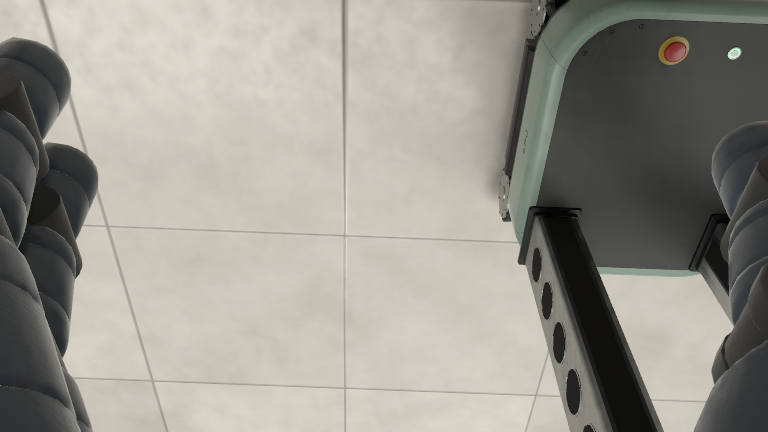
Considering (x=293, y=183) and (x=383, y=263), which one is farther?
(x=383, y=263)

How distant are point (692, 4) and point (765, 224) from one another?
0.988 metres

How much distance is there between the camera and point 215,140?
4.504 feet

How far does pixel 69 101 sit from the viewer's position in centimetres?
132.3

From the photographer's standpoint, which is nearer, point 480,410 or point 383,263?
point 383,263

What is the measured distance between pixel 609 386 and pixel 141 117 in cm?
109.5

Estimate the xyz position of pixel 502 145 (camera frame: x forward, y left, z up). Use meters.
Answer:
(1.367, -0.270, 0.160)

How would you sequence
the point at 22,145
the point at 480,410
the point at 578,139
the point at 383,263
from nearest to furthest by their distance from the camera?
the point at 22,145 < the point at 578,139 < the point at 383,263 < the point at 480,410

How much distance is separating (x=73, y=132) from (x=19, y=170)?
1.449m

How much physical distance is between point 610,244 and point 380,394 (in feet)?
3.201

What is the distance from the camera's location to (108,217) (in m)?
1.507

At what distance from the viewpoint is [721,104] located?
1019 millimetres

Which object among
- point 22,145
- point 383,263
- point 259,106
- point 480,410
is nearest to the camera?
point 22,145

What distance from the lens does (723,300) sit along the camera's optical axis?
111.8cm

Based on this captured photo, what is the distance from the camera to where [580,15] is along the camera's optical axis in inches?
37.94

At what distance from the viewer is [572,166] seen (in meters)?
1.095

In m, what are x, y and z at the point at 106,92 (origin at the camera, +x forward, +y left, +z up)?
(1.309, 0.604, 0.269)

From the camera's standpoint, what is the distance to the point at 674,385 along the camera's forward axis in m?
1.842

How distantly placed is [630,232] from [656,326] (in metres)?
0.651

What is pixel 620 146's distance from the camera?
1069 millimetres

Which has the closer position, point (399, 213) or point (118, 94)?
point (118, 94)

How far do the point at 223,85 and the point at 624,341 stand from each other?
0.935 m

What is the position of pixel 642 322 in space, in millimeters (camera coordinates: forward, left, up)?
(1687, -726, -299)
